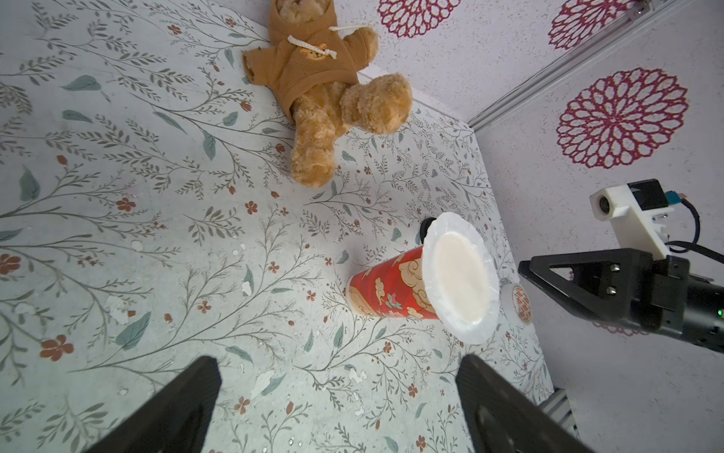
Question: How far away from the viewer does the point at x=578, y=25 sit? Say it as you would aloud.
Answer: fifty-nine centimetres

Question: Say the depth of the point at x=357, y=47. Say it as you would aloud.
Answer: thirty-eight centimetres

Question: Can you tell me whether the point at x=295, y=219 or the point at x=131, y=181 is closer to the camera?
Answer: the point at x=131, y=181

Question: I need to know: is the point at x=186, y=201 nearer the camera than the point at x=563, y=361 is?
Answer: yes

